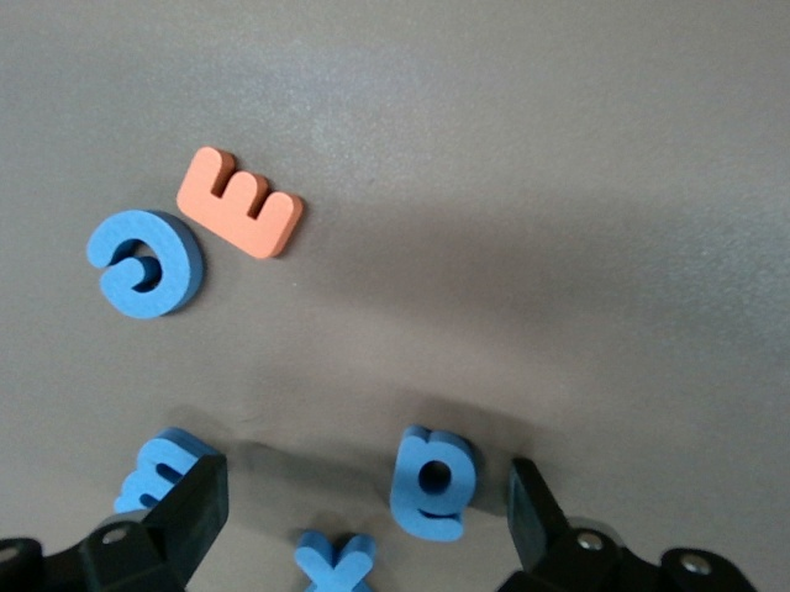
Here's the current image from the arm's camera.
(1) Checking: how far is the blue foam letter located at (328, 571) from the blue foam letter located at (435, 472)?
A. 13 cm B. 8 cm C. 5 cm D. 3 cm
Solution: C.
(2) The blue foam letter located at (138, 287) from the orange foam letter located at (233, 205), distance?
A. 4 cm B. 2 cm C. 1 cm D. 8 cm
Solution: A.
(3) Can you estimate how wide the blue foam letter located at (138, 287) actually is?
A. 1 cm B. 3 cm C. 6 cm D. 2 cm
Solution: B.
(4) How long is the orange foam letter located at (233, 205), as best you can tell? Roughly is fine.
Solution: 3 cm.
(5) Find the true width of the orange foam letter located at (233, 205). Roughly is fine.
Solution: 2 cm.
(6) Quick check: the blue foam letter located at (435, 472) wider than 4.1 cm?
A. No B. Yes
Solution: A.
